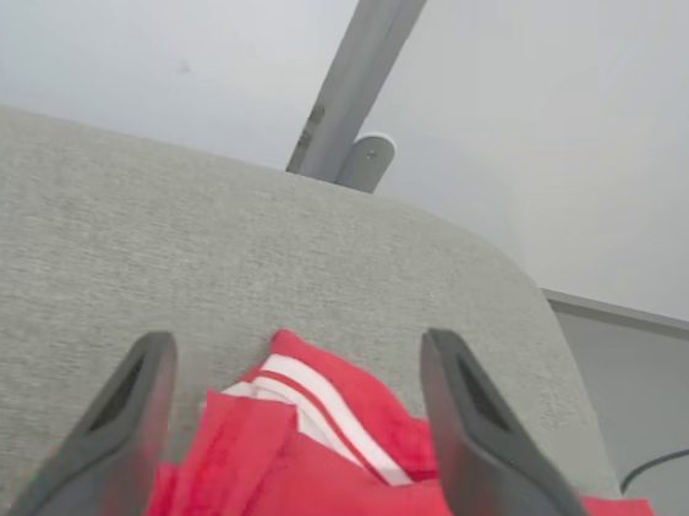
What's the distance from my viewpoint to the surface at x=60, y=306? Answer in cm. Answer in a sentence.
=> The surface at x=60, y=306 is at a depth of 25 cm.
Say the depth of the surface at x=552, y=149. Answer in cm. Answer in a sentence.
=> From the lens, the surface at x=552, y=149 is about 69 cm away.
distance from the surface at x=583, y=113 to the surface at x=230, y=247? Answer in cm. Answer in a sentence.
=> Between the surface at x=583, y=113 and the surface at x=230, y=247, the distance is 48 cm.
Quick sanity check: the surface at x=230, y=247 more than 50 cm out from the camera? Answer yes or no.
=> no
